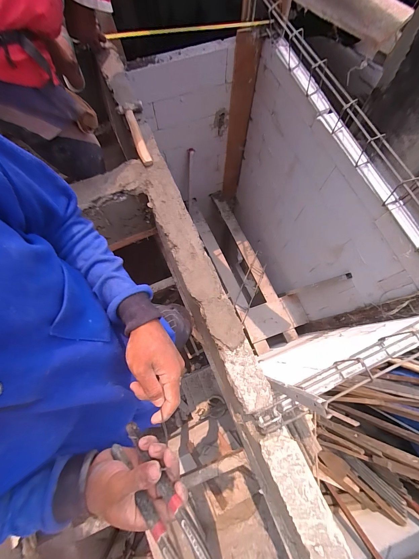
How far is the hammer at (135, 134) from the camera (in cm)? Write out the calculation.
Edge pixels: (125, 103), (151, 165)
True size across the view ≈ 26.2 cm
Apparent size = √((151 − 125)² + (165 − 103)²) = 67 px
Focal length ≈ 250 px
Distance from the camera = focal length × true size / apparent size = 250 × 26.2 / 67 = 97.8 cm
